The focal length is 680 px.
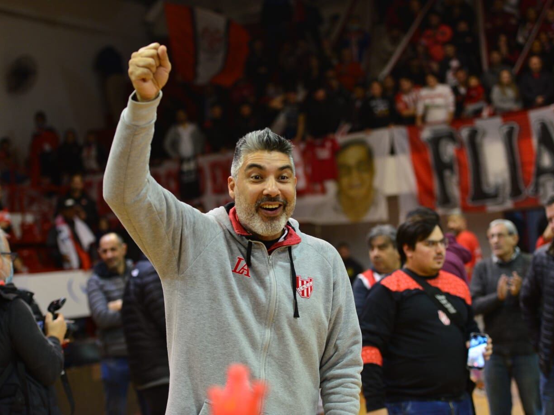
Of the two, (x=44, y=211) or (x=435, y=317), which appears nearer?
(x=435, y=317)

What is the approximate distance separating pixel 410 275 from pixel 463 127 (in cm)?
685

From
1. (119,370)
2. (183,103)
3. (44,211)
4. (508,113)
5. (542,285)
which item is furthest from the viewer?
(183,103)

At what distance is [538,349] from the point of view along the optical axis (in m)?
4.44

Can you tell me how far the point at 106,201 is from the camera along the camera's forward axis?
2056 mm

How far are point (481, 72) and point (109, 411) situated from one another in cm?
915

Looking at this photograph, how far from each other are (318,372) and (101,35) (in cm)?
1550

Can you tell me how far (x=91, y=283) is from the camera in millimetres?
6029

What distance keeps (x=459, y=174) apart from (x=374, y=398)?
284 inches

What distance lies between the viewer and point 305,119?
1235 centimetres

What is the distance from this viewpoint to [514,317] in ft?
17.3

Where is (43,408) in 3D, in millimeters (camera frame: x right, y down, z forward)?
(-1181, 1013, 3443)

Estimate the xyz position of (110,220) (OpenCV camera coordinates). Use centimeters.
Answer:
(-324, 26, 1326)

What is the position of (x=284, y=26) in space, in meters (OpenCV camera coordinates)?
(0.16, -3.97, 14.98)

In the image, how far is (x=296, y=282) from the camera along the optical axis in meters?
2.37

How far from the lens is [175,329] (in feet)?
7.39

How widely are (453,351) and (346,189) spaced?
7683 mm

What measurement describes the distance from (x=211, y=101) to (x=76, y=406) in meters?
9.69

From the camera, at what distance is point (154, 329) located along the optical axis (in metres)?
4.89

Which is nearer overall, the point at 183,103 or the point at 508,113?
the point at 508,113

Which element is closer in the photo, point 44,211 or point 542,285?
point 542,285

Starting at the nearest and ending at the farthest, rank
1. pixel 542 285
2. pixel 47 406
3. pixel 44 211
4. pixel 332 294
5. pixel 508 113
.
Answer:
pixel 332 294 < pixel 47 406 < pixel 542 285 < pixel 508 113 < pixel 44 211

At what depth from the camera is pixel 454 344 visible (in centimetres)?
362
